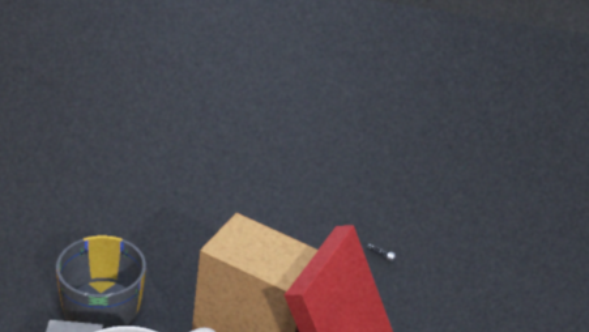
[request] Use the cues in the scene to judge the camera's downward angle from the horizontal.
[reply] About 36°.
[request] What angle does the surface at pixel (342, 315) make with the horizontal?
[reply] About 58°.
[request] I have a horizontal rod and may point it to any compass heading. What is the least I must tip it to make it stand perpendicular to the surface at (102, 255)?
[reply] About 4°.
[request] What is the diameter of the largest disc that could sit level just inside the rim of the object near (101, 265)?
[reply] About 2.1 inches.
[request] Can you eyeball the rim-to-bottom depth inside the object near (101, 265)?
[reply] About 1.6 inches.
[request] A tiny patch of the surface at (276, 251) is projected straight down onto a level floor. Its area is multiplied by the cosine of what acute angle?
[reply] About 0°.
